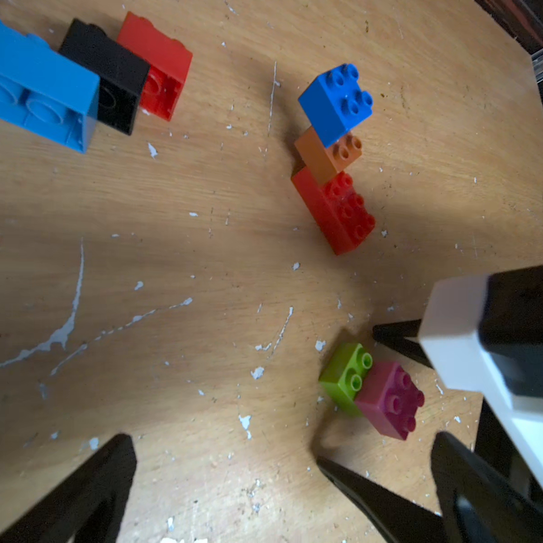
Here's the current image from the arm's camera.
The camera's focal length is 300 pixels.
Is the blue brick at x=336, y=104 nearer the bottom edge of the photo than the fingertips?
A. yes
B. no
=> B
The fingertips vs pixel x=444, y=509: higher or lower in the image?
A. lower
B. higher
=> B
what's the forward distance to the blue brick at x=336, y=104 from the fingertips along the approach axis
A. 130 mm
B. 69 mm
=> A
